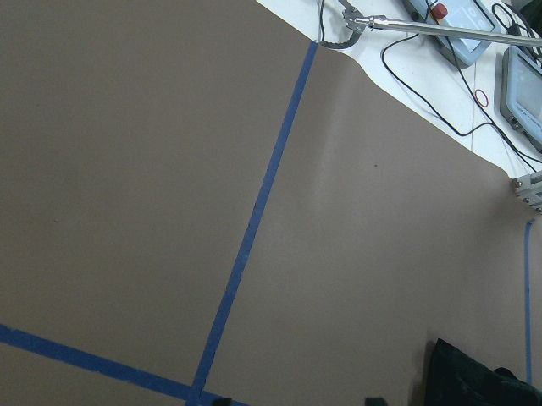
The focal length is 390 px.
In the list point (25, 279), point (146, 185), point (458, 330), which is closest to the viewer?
point (25, 279)

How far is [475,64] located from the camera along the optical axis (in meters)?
0.85

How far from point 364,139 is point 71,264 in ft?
1.09

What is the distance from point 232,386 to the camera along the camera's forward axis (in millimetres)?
308

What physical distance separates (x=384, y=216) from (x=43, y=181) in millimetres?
333

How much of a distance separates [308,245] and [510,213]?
1.149ft

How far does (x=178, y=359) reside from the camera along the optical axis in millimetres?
296

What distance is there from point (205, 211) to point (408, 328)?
0.24 m

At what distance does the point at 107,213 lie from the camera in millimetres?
304

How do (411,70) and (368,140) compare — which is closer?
(368,140)

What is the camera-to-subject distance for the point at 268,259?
35.7 cm

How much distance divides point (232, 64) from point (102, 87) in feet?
0.44

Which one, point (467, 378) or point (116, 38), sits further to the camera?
point (467, 378)

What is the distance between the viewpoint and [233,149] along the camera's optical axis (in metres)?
0.38

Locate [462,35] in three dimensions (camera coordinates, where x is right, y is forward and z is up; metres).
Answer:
(0.374, 0.767, 0.333)

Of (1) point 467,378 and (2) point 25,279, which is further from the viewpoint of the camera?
(1) point 467,378

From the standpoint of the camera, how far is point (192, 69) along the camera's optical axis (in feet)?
1.25

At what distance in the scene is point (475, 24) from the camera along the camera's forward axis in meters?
0.84

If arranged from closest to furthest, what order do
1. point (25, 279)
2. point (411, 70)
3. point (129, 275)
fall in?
1. point (25, 279)
2. point (129, 275)
3. point (411, 70)

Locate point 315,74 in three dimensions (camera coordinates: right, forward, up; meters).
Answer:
(0.051, 0.458, 0.153)

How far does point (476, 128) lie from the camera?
30.68 inches

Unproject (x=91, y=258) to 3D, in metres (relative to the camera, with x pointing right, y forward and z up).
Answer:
(-0.132, 0.290, -0.039)

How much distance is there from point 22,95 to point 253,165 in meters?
0.20
